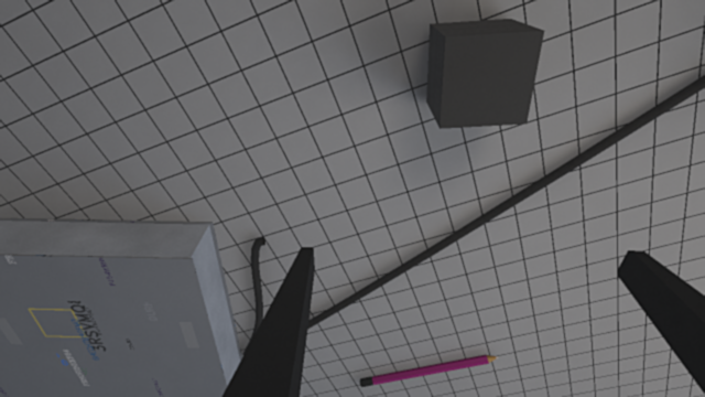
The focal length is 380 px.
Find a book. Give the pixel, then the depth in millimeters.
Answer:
[114, 309], 230 millimeters

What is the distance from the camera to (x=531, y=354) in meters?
0.305

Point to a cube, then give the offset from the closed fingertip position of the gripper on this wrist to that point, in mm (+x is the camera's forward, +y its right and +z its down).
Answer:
[481,72], offset (34, 16, -70)

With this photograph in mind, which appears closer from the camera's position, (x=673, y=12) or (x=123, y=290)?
(x=673, y=12)

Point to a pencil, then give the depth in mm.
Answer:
(426, 369), 309 mm

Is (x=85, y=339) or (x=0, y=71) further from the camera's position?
(x=85, y=339)

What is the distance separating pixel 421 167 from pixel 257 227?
0.359 ft

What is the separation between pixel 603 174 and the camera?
0.218 m

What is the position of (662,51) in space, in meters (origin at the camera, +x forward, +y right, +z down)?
(0.182, 0.150, -0.071)

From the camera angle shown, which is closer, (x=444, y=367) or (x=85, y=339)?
(x=85, y=339)

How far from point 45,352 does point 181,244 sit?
13.4 centimetres

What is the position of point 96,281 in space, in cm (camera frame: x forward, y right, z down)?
(21.8, -14.8, 4.8)

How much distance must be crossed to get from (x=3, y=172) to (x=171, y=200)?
0.096 meters

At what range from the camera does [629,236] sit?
241mm

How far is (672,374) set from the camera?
12.46 inches

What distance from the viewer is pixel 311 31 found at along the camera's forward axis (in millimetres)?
179

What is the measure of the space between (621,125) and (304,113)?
170 millimetres

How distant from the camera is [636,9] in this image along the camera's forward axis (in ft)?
0.566

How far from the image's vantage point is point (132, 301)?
0.226 meters

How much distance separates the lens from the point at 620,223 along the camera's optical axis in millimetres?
236
